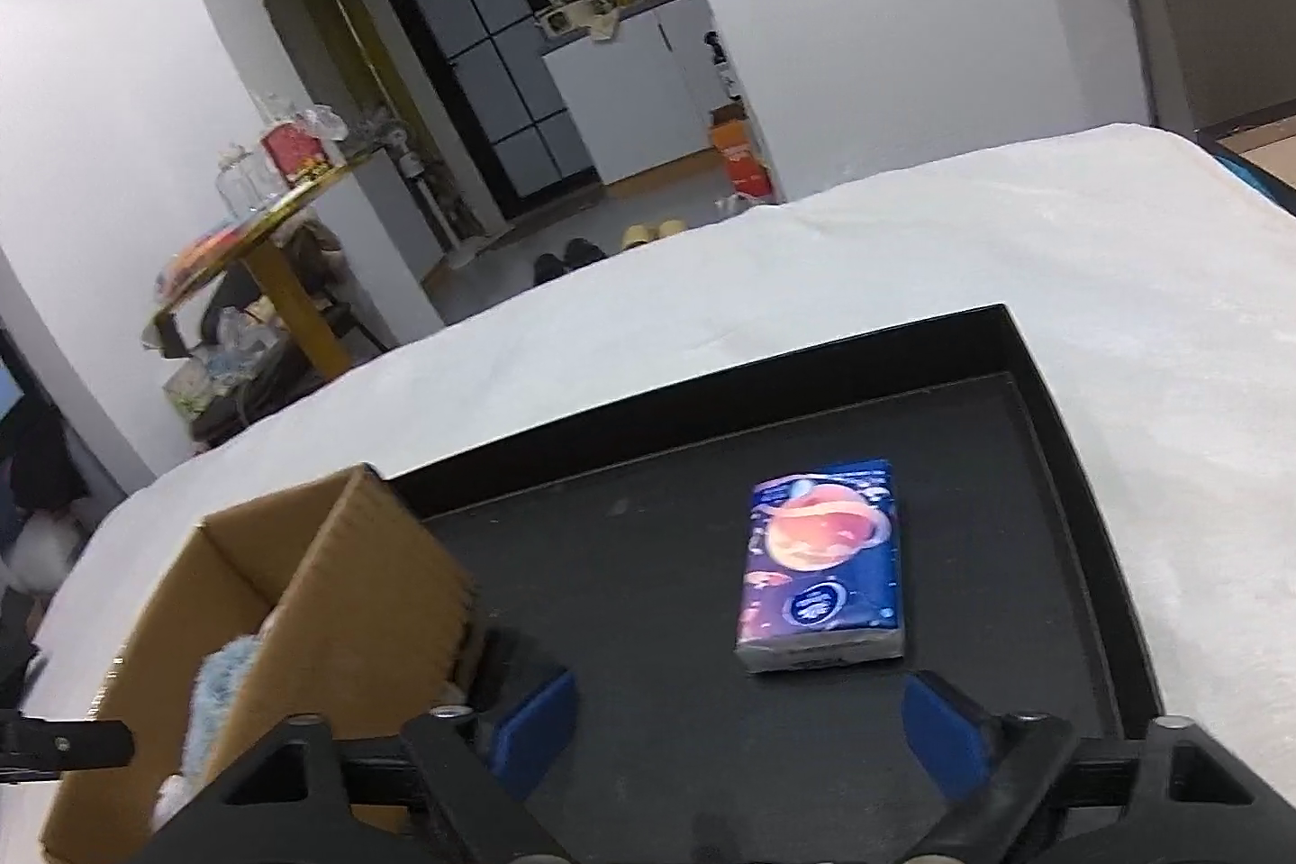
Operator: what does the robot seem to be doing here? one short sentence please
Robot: it seems to be reaching for the small pack in the black tray, maybe to put it in the cardboard box.
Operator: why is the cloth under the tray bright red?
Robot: it isn't red, it's white
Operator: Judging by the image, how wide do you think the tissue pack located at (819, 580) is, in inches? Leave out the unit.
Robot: 2.0
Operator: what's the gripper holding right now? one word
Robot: nothing
